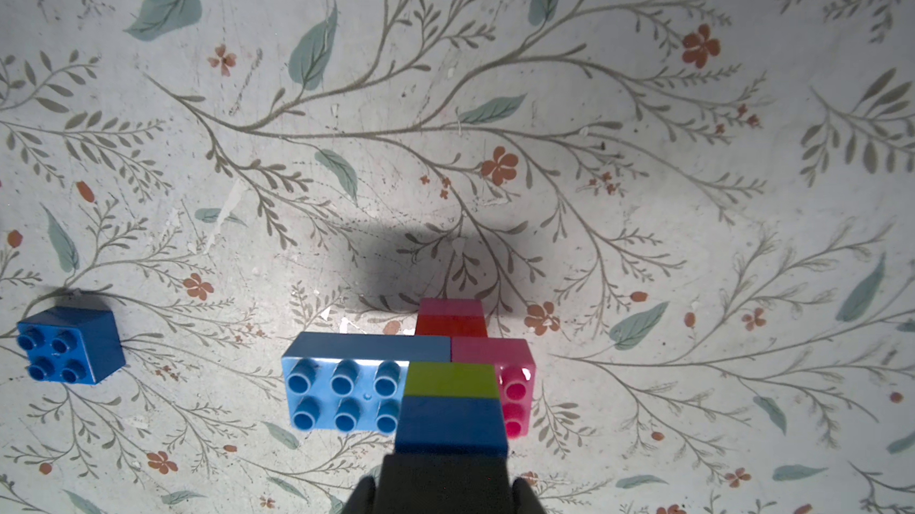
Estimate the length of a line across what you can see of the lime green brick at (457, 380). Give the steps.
True size ~ 3.1 cm
Endpoints: (406, 378), (497, 382)
Apparent size = sqrt((497 - 406)**2 + (382 - 378)**2) = 91 px
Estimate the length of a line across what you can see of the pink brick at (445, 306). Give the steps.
True size ~ 3.1 cm
Endpoints: (420, 306), (483, 308)
Apparent size = sqrt((483 - 420)**2 + (308 - 306)**2) = 63 px
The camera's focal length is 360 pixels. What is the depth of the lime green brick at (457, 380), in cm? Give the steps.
Depth = focal length * true size / apparent size = 360 * 3.1 / 91 = 12.3 cm
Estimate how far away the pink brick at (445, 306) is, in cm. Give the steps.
Depth = focal length * true size / apparent size = 360 * 3.1 / 63 = 17.7 cm
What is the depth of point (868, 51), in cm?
14.8
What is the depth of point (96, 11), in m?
0.147
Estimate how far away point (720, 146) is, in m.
0.161
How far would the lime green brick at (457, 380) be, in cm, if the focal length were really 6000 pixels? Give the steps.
Depth = focal length * true size / apparent size = 6000 * 3.1 / 91 = 204.4 cm
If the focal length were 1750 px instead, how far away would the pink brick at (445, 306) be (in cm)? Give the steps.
Depth = focal length * true size / apparent size = 1750 * 3.1 / 63 = 86.1 cm
